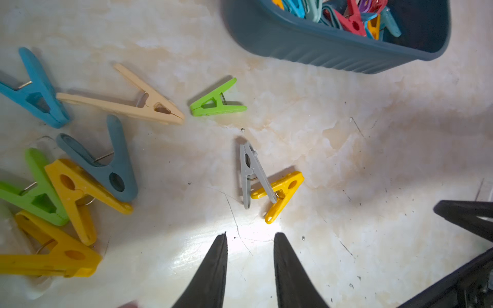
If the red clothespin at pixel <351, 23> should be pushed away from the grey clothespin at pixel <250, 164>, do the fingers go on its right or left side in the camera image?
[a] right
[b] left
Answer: b
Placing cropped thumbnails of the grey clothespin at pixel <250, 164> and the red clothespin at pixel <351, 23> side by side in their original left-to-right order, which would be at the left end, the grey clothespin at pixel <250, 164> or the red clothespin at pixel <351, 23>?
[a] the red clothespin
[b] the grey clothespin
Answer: b
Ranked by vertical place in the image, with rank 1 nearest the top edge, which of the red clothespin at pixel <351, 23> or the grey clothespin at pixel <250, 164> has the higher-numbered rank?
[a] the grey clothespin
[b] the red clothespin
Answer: a
